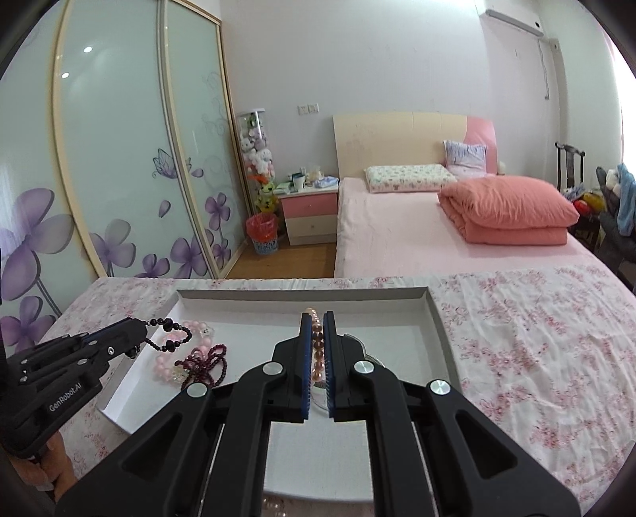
[request] Say the depth of point <411, 193>. Report lengths in centimeters.
[reply] roughly 153 cm
[request] Say the depth of point <397, 177>. Report lengths in centimeters.
[reply] roughly 158 cm
[request] Say the depth of point <387, 219>. Report lengths in centimeters.
[reply] roughly 123 cm
[request] Say the depth of point <202, 133>. Report lengths in centimeters.
[reply] roughly 147 cm
[request] Say the depth of point <416, 129>. Report lengths in centimeters.
[reply] roughly 171 cm
[request] Say the depth of point <205, 334>. Report lengths in centimeters.
[reply] roughly 26 cm
[request] Estimate the camera's range to point <220, 311>. Report lengths in centimeters.
[reply] roughly 30 cm
